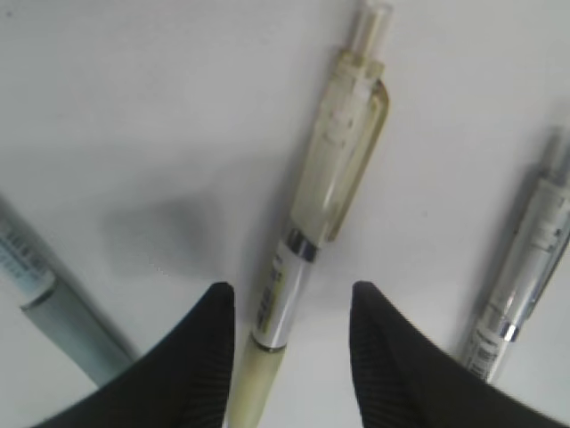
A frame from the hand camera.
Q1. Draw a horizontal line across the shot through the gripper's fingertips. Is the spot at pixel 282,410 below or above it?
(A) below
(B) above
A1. A

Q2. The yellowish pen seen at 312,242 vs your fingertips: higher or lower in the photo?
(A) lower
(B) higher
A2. B

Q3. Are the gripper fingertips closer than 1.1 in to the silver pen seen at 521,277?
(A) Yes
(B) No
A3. B

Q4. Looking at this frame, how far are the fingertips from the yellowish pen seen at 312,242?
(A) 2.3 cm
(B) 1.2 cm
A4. A

